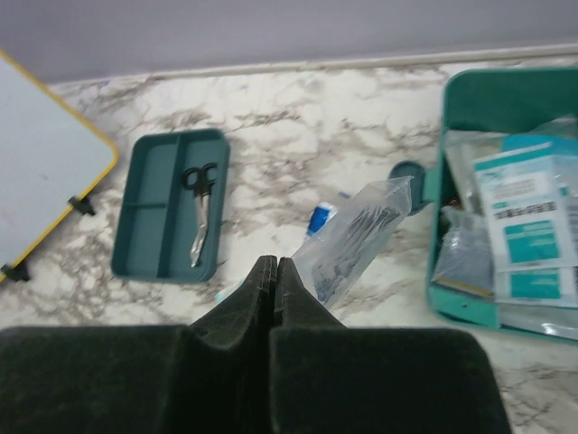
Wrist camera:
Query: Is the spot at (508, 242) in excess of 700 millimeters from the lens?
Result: no
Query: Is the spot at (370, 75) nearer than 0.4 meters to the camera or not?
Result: no
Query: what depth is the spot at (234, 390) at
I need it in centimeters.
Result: approx. 5.4 centimeters
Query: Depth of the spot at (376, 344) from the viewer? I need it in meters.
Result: approx. 0.032 meters
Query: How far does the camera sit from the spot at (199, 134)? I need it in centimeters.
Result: approx. 51.3 centimeters
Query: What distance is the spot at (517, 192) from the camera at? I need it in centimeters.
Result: approx. 30.2 centimeters
